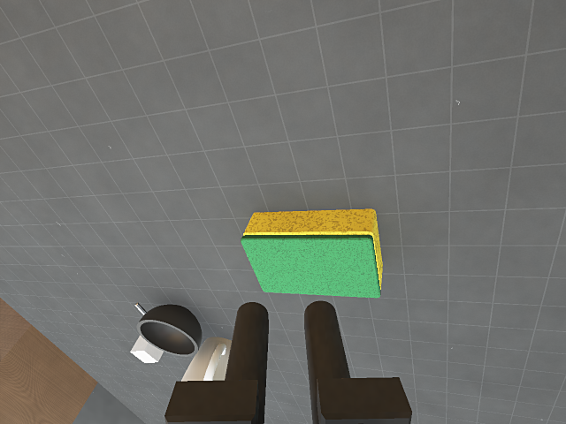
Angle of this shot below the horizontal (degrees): 46
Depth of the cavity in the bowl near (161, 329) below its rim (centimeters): 3.0
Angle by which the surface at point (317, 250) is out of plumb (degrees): 90
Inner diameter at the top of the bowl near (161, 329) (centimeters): 7.1
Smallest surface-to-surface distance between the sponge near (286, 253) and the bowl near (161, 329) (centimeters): 14.7
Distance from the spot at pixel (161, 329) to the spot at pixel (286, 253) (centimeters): 27.8
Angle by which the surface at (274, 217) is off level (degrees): 90
